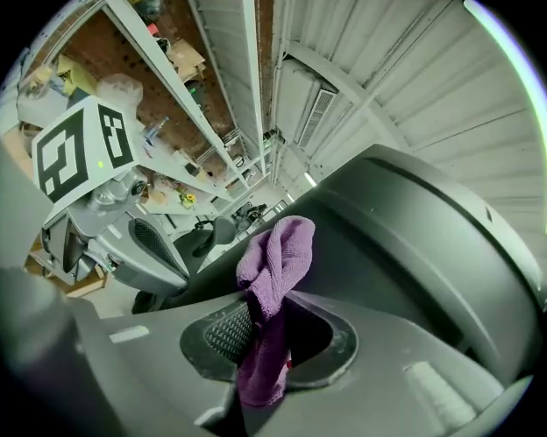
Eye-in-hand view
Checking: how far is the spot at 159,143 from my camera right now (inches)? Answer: 36.0 in
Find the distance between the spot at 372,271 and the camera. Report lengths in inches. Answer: 4.1 in
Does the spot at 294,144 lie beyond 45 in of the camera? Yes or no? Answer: yes
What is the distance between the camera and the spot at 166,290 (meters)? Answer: 0.095 m
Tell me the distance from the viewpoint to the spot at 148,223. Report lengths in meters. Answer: 0.121 m
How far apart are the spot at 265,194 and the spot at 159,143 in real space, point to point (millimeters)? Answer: 3447 mm
